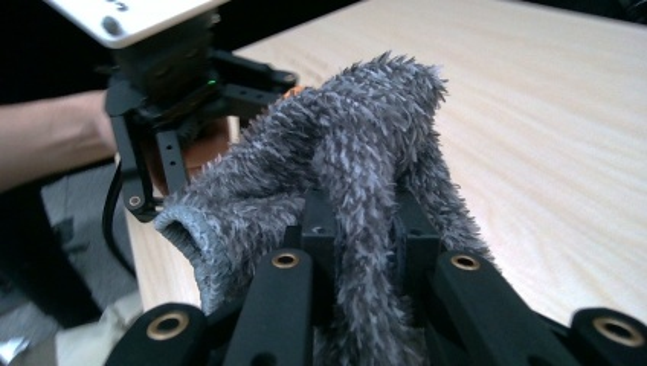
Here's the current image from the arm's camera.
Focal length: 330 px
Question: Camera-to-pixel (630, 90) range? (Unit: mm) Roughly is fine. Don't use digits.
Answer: Three hundred fourteen millimetres

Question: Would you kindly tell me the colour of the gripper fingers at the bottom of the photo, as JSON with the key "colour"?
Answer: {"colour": "black"}

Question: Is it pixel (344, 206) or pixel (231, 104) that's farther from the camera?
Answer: Pixel (231, 104)

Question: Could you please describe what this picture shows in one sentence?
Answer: A black gripper holds a fuzzy grey item above a light wooden table, while another black gripper device and a person's arm are visible on the left.

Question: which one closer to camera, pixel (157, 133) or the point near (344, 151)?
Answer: The point near (344, 151)

